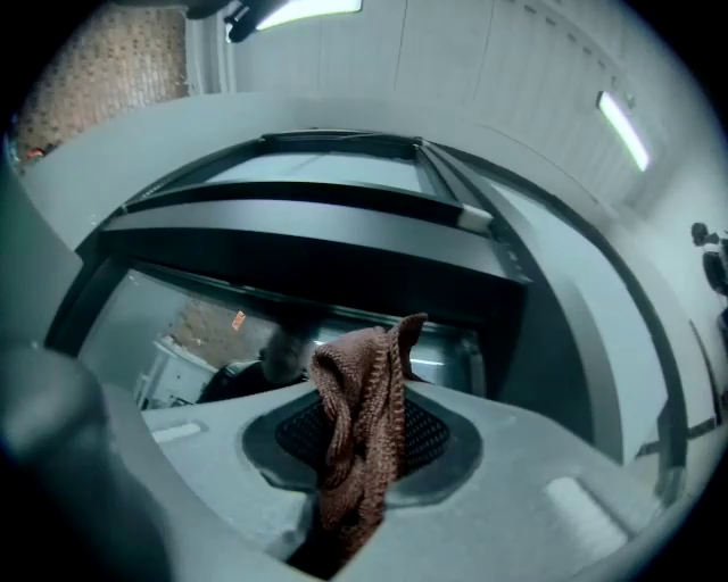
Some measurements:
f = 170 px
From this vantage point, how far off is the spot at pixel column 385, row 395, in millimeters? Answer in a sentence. The range from the camera to the spot at pixel column 385, row 395 is 79 mm.
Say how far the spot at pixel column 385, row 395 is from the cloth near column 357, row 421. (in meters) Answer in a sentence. The 3D distance between the spot at pixel column 385, row 395 and the cloth near column 357, row 421 comes to 0.020 m.
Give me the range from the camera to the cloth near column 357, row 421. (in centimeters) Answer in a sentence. The cloth near column 357, row 421 lies at roughly 7.6 cm from the camera.
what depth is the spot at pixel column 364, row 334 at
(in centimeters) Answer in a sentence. In this image, the depth of the spot at pixel column 364, row 334 is roughly 9.0 cm.
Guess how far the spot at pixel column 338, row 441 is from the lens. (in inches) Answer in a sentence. The spot at pixel column 338, row 441 appears at a camera distance of 2.6 in.
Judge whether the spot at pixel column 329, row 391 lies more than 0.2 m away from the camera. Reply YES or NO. NO
